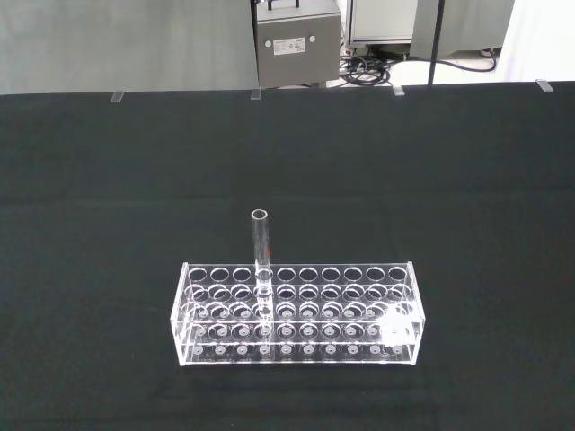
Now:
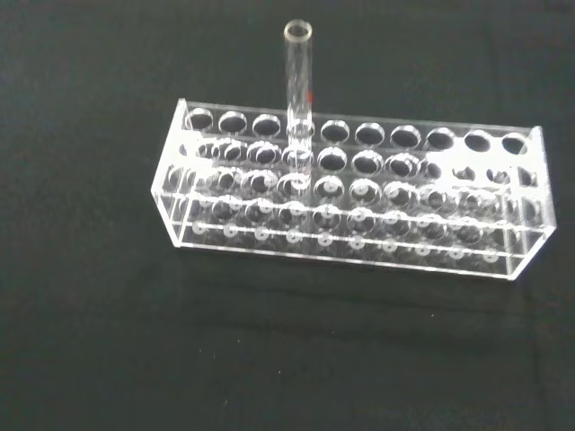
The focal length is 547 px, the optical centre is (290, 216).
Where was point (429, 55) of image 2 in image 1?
[346, 225]
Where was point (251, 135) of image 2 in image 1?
[232, 280]
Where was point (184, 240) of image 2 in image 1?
[187, 359]
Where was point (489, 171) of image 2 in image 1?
[385, 290]
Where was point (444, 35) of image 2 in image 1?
[354, 212]
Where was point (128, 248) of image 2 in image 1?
[147, 369]
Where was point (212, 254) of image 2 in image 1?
[208, 368]
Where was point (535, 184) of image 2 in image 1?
[413, 296]
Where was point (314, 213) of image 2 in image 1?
[277, 328]
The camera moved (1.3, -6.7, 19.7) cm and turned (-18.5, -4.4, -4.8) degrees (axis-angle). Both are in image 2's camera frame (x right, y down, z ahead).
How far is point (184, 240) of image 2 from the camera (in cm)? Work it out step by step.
Match in image 1: (187, 359)
Lens distortion: small
Corrected for the turn = (187, 359) rotated by (18.5, 4.4, 4.8) degrees = (229, 172)
Parallax in y = 172 - 240 = -68 px
Pixels from centre = 172 - 216 = -44 px
Depth = (focal length * move down - pixels from centre * move ahead) / parallax = (547 * (-6.7) - (-44) * 19.7) / (-68) = (-3664.9 - (-866.8)) / (-68) = -2798.1 / (-68) = 41.1 cm
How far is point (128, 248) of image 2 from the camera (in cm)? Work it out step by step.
Match in image 1: (147, 369)
Lens distortion: small
Corrected for the turn = (147, 369) rotated by (18.5, 4.4, 4.8) degrees = (191, 178)
Parallax in y = 178 - 248 = -70 px
Pixels from centre = 178 - 216 = -38 px
Depth = (focal length * move down - pixels from centre * move ahead) / parallax = (547 * (-6.7) - (-38) * 19.7) / (-70) = (-3664.9 - (-748.6)) / (-70) = -2916.3 / (-70) = 41.7 cm
